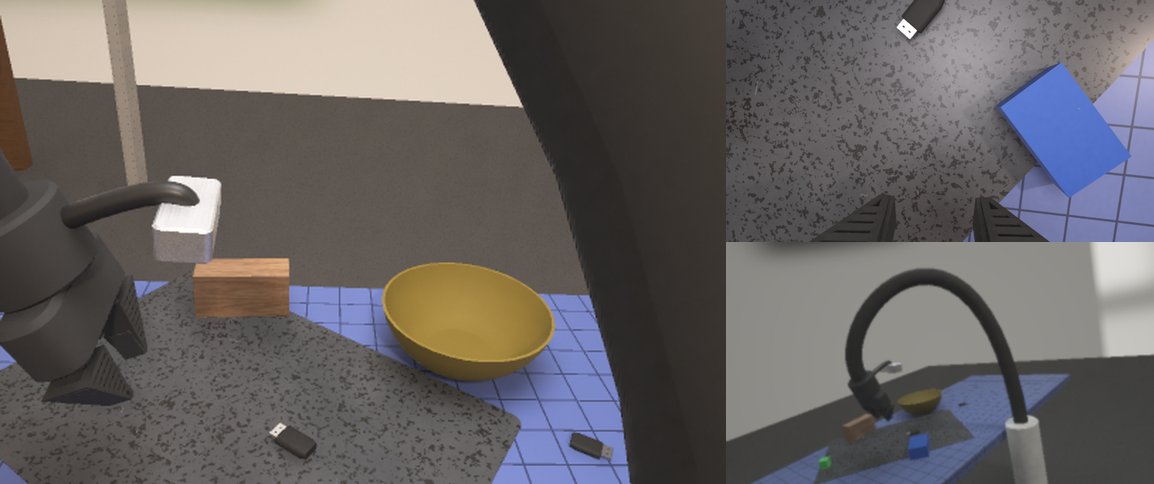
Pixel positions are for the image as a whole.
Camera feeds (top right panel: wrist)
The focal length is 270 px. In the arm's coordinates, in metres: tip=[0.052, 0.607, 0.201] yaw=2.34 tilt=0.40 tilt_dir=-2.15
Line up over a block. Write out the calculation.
Block: pixel (1063, 129)
Spot straight below the gripper: (947, 158)
Offset right in the image ≈ 0.082 m
Offset up in the image ≈ 0.031 m
Image right, in the arm's axes = (cos(yaw), sin(yaw)) = (cos(2.34), sin(2.34)) = (-0.696, 0.718)
Image up, in the arm's axes = (-sin(yaw), cos(yaw)) = (-0.718, -0.696)
Move = offset right * image right + offset up * image up = 0.082 * (-0.696, 0.718) + 0.031 * (-0.718, -0.696) = (-0.079, 0.037) m
Target = tip + move = (0.052, 0.607) + (-0.079, 0.037) = (-0.027, 0.644) m
Length of the move = sqrt((-0.079)^2 + 0.037^2) = 0.087 m
Lined up before the move (within 0.02 m)? 0.087 >= 0.02, so no
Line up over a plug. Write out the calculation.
Plug: pixel (918, 16)
Spot straight below the gripper: (947, 158)
Offset right in the image ≈ -0.024 m
Offset up in the image ≈ 0.113 m
Image right, in the arm's axes = (cos(yaw), sin(yaw)) = (cos(2.34), sin(2.34)) = (-0.696, 0.718)
Image up, in the arm's axes = (-sin(yaw), cos(yaw)) = (-0.718, -0.696)
Move = offset right * image right + offset up * image up = -0.024 * (-0.696, 0.718) + 0.113 * (-0.718, -0.696) = (-0.064, -0.096) m
Target = tip + move = (0.052, 0.607) + (-0.064, -0.096) = (-0.012, 0.511) m
Length of the move = sqrt((-0.064)^2 + (-0.096)^2) = 0.115 m
Lined up before the move (within 0.02 m)? 0.115 >= 0.02, so no
